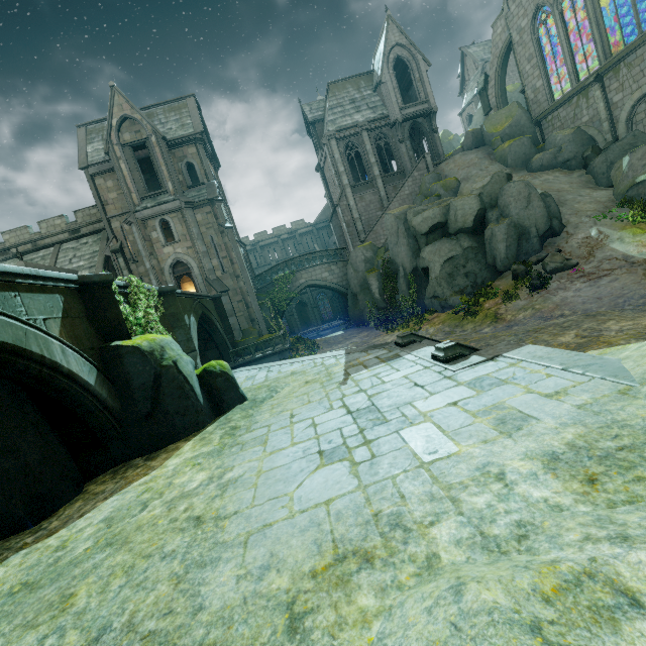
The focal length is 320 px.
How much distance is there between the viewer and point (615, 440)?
349 centimetres

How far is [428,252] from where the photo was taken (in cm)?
2112

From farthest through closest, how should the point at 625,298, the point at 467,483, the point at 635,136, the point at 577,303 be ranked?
the point at 635,136, the point at 577,303, the point at 625,298, the point at 467,483

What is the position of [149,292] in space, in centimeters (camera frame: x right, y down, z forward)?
(-673, -120, 1255)

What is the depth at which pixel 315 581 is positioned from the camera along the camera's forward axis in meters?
2.97

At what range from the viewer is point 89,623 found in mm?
3377

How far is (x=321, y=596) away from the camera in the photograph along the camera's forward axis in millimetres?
2814

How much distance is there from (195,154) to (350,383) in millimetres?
25886

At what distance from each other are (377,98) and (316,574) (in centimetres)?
3992

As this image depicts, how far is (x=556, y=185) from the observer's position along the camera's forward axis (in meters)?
20.8

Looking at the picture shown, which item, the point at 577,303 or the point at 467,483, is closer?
the point at 467,483

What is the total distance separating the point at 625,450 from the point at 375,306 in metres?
23.6

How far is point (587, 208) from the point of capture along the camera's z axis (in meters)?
17.8

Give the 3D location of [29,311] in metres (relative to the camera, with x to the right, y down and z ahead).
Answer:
(-6.09, -0.24, 6.71)

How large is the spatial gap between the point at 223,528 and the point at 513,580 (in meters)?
3.49

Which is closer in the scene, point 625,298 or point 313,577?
point 313,577

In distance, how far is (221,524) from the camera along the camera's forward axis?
4332mm

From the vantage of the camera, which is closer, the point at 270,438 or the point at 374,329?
the point at 270,438

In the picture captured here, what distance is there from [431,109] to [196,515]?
125 feet

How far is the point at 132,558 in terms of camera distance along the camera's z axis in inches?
166

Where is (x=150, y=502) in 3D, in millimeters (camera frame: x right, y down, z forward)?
(-3001, 3124, 5633)

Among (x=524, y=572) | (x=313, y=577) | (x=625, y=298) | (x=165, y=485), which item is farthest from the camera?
(x=625, y=298)

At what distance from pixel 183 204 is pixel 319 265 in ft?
39.6
